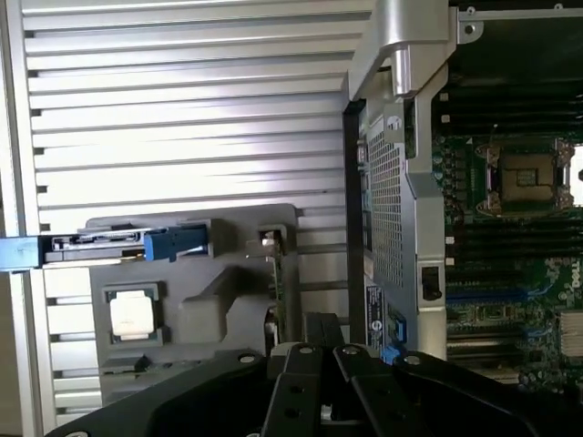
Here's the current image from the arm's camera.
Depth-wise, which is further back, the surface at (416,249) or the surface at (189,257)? The surface at (189,257)
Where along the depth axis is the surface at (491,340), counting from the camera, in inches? 14.3 inches
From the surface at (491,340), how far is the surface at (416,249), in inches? 9.2 inches
